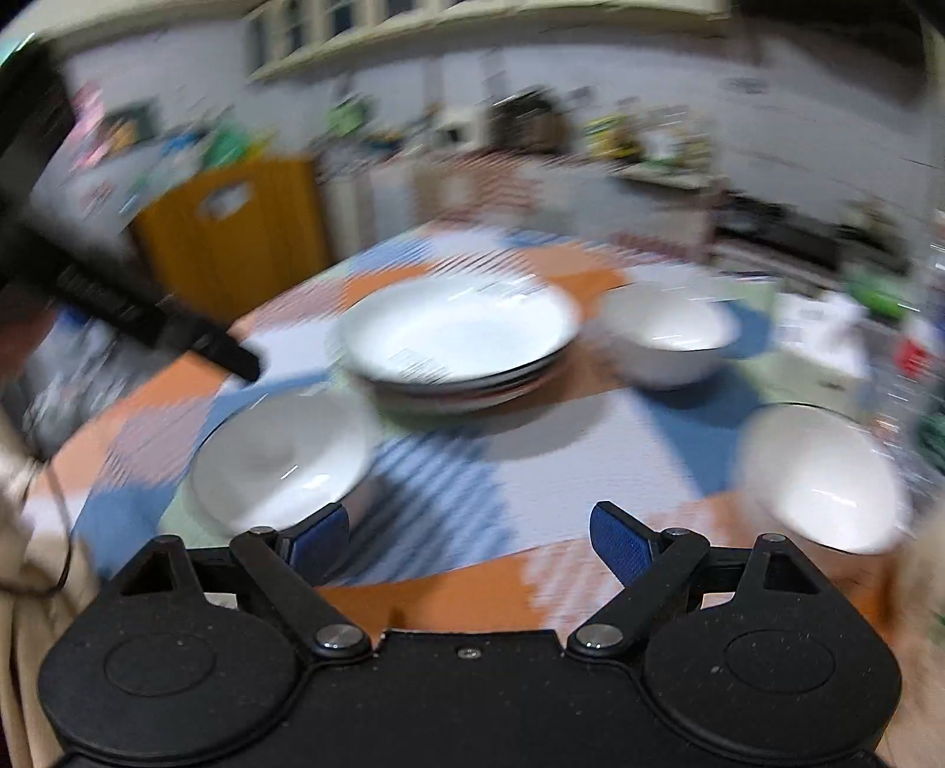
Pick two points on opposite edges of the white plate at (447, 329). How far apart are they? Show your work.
True span ~ 20.3 cm
Edge pixels: (339, 333), (579, 326)
Span in the image = sqrt((579 - 339)**2 + (333 - 326)**2) = 240 px
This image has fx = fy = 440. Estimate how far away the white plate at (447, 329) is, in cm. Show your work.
Distance from the camera = focal length * true span / span in the image = 440 * 20.3 / 240 = 37.2 cm
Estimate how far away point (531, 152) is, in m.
1.445
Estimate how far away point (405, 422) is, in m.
0.344
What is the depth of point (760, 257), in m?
1.048
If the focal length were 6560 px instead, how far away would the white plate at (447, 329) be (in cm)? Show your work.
Distance from the camera = focal length * true span / span in the image = 6560 * 20.3 / 240 = 554.9 cm
